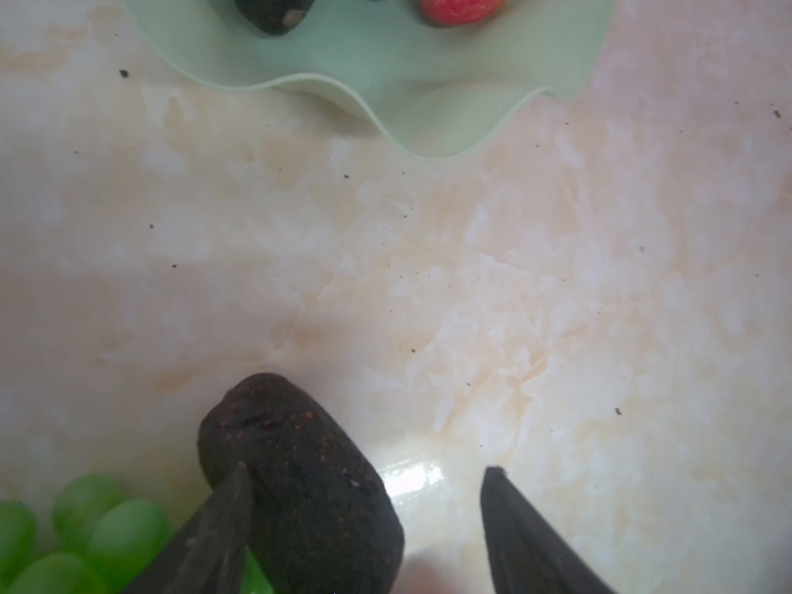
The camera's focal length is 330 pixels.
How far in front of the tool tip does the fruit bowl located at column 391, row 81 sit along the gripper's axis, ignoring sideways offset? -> 0.139 m
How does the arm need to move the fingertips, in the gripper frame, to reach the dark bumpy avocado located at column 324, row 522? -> 0.012 m left, 0.016 m down, 0.001 m forward
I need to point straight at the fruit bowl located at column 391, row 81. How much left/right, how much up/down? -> 0.016 m right, 0.103 m up
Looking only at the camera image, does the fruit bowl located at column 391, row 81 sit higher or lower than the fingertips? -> higher
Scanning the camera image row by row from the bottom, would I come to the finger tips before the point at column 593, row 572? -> no
